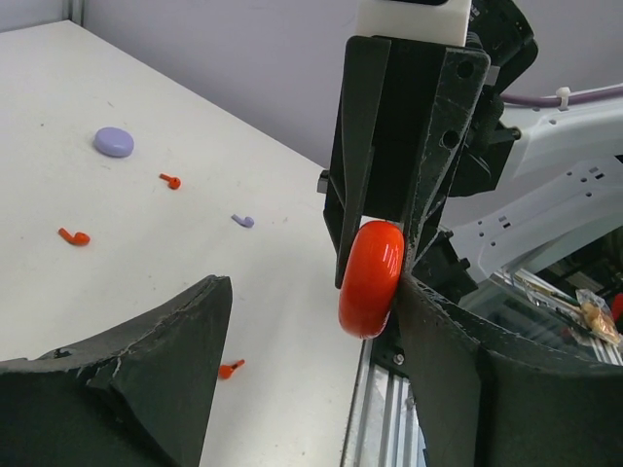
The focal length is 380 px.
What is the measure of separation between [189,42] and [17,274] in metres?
0.541

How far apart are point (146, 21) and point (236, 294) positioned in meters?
0.582

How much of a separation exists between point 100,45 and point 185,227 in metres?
0.452

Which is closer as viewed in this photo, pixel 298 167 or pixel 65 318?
pixel 65 318

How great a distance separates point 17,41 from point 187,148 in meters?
0.315

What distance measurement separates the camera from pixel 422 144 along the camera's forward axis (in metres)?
0.184

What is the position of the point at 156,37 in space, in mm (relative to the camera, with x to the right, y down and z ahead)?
(-300, -386, 728)

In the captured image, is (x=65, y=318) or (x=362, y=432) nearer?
(x=65, y=318)

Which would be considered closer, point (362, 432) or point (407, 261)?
point (407, 261)

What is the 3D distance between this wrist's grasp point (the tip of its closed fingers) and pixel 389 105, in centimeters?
11.2

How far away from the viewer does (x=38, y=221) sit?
1.365 ft

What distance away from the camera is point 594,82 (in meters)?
0.618

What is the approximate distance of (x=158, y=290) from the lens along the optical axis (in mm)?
426

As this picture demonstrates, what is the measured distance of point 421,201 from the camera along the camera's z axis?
17.7cm

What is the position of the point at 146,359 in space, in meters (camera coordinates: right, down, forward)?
(-0.034, 0.025, 0.077)

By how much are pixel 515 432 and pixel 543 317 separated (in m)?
0.855

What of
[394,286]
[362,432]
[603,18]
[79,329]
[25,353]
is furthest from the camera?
[603,18]

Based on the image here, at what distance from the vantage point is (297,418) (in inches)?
15.74

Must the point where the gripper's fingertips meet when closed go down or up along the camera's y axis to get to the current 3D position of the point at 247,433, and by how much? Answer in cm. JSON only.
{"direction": "down", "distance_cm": 17.3}

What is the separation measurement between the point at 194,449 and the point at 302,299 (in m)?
0.407

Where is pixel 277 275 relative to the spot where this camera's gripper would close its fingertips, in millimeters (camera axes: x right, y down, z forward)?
(-46, 34, 370)

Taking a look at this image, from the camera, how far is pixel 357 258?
0.143 m

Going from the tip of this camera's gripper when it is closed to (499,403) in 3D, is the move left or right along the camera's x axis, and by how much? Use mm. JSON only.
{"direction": "right", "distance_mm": 31}

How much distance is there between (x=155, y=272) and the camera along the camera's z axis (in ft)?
1.441

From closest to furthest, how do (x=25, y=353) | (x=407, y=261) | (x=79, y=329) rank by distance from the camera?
(x=407, y=261), (x=25, y=353), (x=79, y=329)

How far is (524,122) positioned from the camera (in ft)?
1.047

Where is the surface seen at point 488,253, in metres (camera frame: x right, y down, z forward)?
(0.210, 0.019, 0.452)
